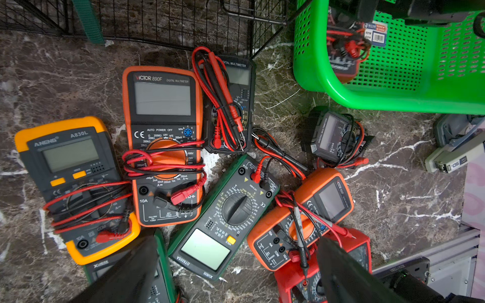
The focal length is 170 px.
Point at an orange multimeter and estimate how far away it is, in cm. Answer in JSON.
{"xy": [162, 92], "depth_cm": 18.3}
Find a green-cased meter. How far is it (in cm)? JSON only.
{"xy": [204, 245], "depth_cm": 23.4}
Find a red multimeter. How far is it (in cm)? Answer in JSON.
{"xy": [290, 277], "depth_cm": 25.3}
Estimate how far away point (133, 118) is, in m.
0.18
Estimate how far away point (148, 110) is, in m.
0.18
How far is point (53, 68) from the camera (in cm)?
19.0
